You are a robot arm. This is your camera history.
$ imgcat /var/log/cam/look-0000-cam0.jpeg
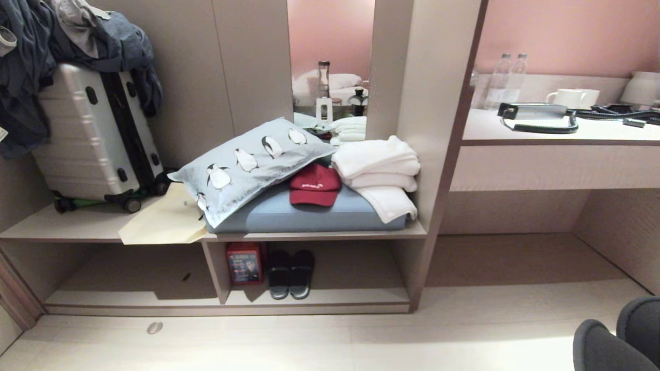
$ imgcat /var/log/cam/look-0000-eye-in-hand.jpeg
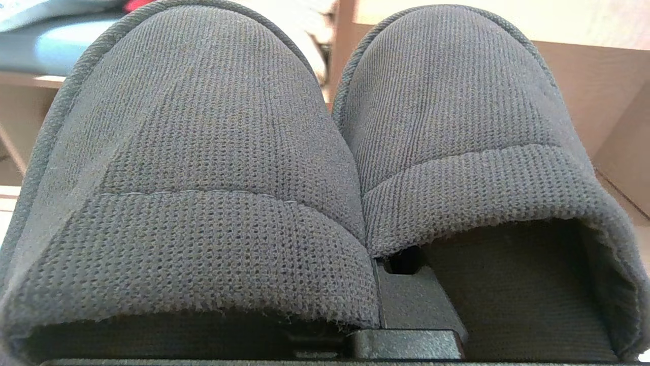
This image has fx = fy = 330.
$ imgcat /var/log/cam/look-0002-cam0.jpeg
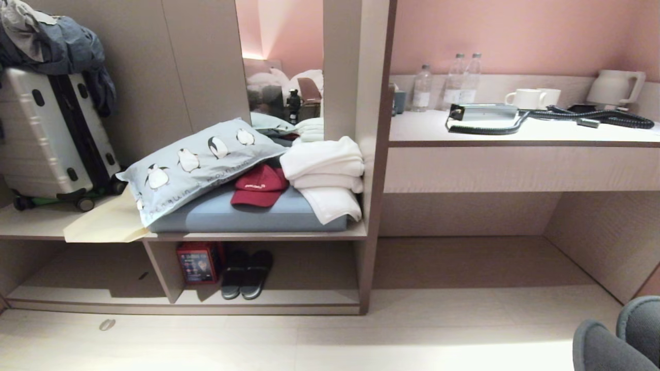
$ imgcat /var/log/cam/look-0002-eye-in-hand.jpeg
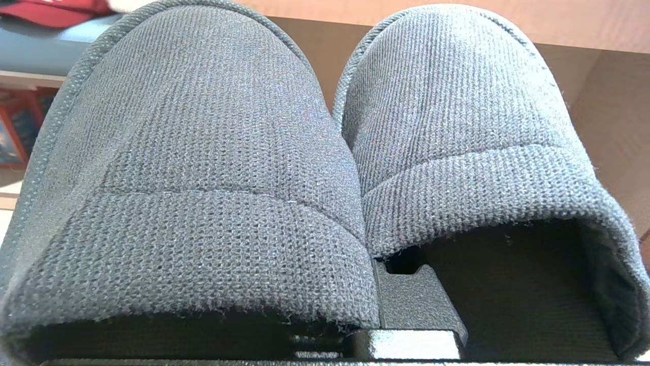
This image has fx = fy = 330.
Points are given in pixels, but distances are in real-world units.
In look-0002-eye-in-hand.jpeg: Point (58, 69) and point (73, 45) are 0.07 m apart.
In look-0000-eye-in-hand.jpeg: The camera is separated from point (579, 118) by 1.32 m.
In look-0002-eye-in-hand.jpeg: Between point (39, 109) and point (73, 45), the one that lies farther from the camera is point (39, 109).
